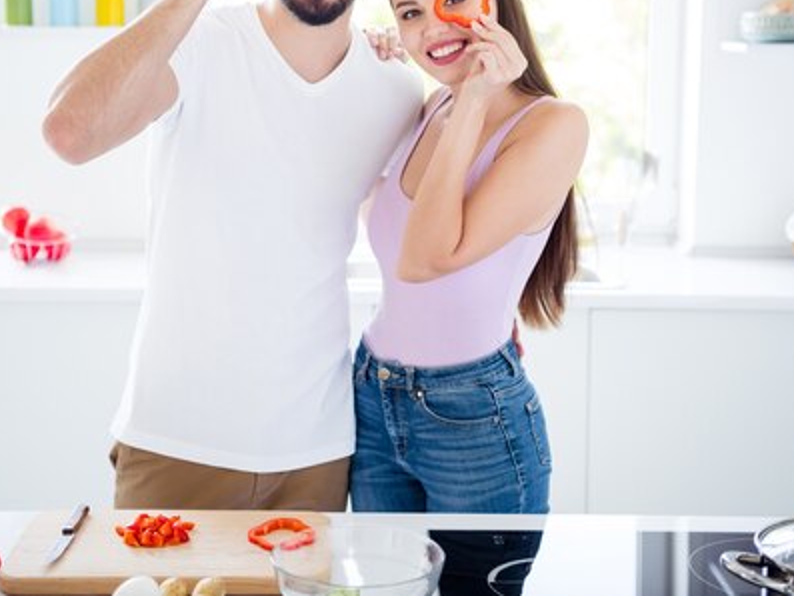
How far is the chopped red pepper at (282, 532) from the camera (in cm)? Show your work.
Opposite edges: (247, 537), (315, 531)
Actual size across the line of sight ≈ 7.7 cm
Size in the image = √((315 − 247)² + (537 − 531)²) = 68 px
Focal length ≈ 1270 px
Depth = focal length × actual size ÷ size in the image = 1270 × 7.7 ÷ 68 = 143.8 cm
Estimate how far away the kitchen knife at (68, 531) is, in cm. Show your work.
Opposite edges: (85, 504), (49, 565)
Actual size across the line of sight ≈ 8.1 cm
Size in the image = √((85 − 49)² + (565 − 504)²) = 71 px
Depth = focal length × actual size ÷ size in the image = 1270 × 8.1 ÷ 71 = 144.9 cm
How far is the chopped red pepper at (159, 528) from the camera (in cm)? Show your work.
Opposite edges: (114, 530), (194, 530)
Actual size across the line of sight ≈ 9.0 cm
Size in the image = 194 − 114 = 80 px
Depth = focal length × actual size ÷ size in the image = 1270 × 9.0 ÷ 80 = 142.9 cm
